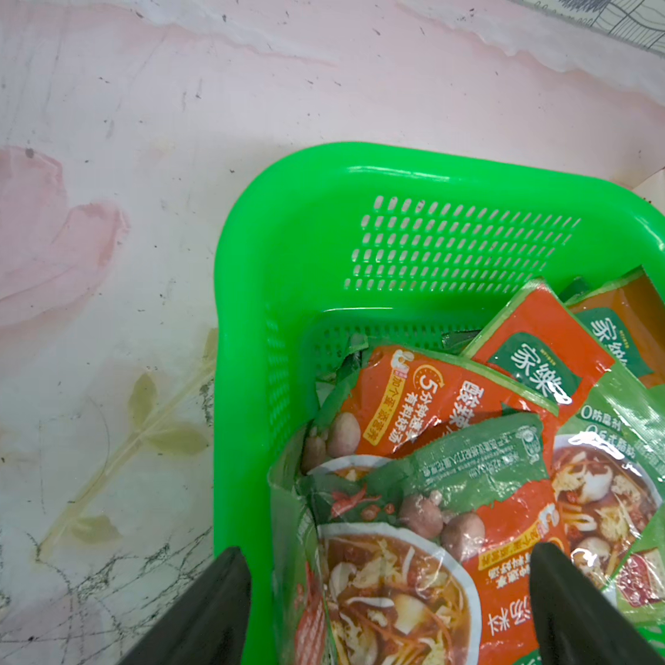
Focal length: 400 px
How far should the end effector advance along its axis to be level with the packet at (430, 532)? Round it. Answer: It's 5cm.
How far should the end effector advance along its axis to be level with the green basket at (371, 238)? Round it. Answer: It's 15cm.
is the packet at (430, 532) more right than the gripper fingers
Write 1 for yes and 0 for no. Answer: 1
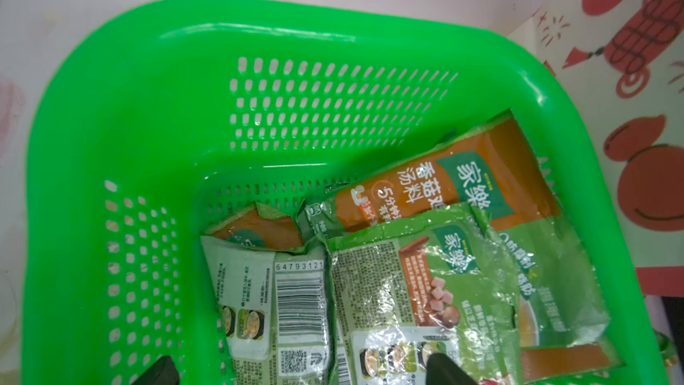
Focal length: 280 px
How far should the end effector advance along its axis to be level with the packet at (270, 292)? Round it. Answer: It's 6cm.
is the packet at (270, 292) more right than the gripper fingers
Write 1 for yes and 0 for no. Answer: 0
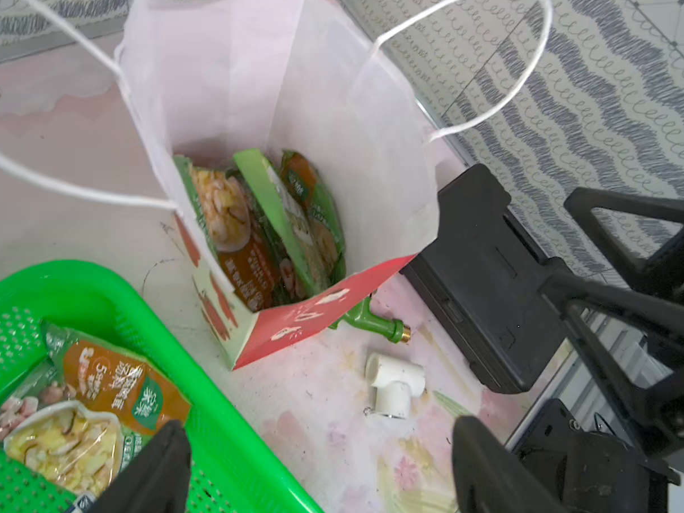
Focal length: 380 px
How far should the end effector advance along its axis to be level with the packet at (299, 175)? Round it. Answer: It's 32cm.
is the black case at (480, 272) more right than the gripper fingers
Write 1 for yes and 0 for no. Answer: 1
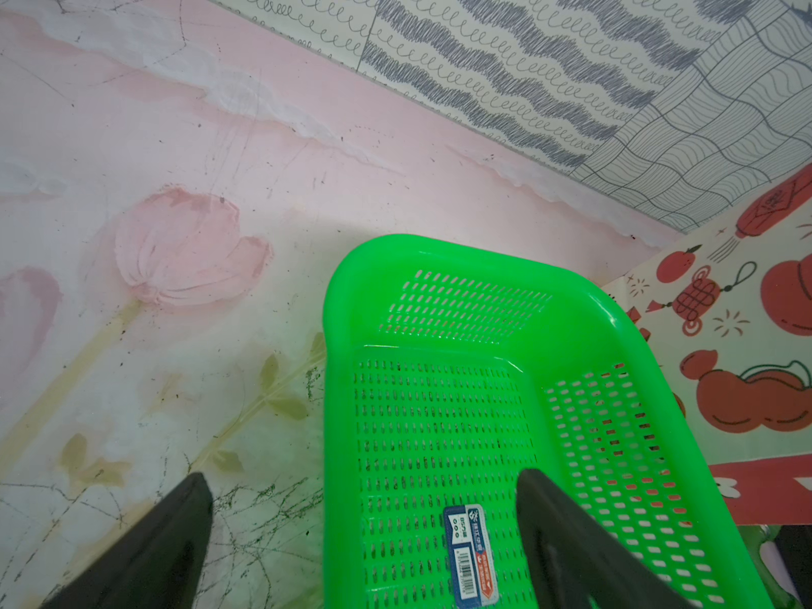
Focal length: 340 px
How far should the end effector advance along its axis to be level with the small barcode tag at (463, 554)? Round it. Answer: It's 7cm.
is the small barcode tag at (463, 554) more right than the gripper fingers
Write 1 for yes and 0 for no. Answer: 1
